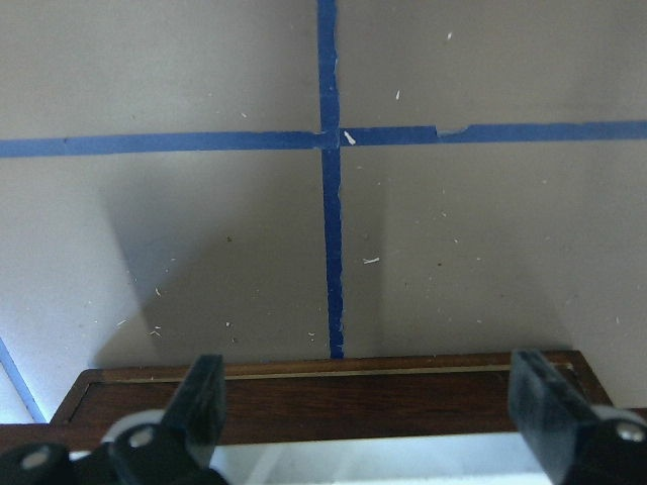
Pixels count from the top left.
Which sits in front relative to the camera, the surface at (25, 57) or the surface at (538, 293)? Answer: the surface at (25, 57)
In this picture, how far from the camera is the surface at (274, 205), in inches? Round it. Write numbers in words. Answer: eleven inches
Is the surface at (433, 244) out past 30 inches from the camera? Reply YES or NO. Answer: NO
